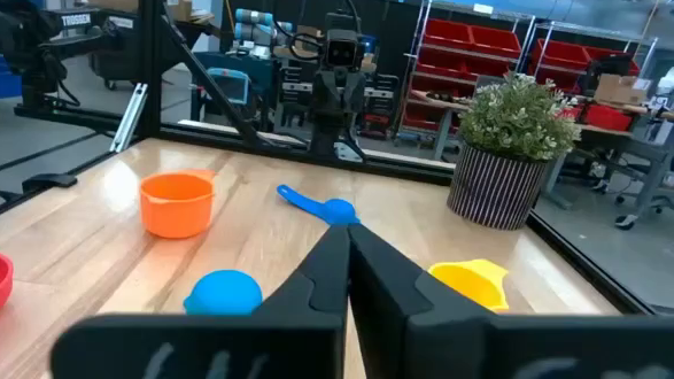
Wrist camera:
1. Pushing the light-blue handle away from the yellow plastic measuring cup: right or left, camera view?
left
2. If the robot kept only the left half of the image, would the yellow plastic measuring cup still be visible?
no
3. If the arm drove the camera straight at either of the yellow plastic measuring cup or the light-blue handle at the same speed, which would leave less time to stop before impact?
the yellow plastic measuring cup
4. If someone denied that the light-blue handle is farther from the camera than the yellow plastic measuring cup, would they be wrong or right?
wrong
